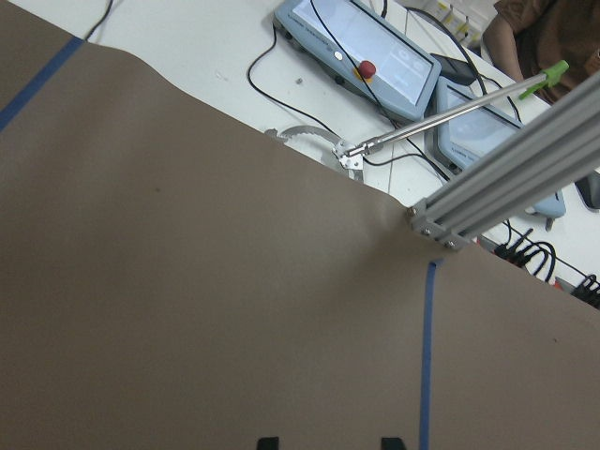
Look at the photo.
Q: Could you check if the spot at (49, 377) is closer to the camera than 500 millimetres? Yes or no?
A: yes
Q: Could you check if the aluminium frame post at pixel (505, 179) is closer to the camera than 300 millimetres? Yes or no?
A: no
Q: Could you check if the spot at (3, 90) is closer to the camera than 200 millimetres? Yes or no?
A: no
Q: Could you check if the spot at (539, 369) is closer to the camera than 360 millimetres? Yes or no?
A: no
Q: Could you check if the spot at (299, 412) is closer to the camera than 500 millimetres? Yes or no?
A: yes
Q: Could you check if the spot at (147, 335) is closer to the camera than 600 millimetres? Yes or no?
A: yes
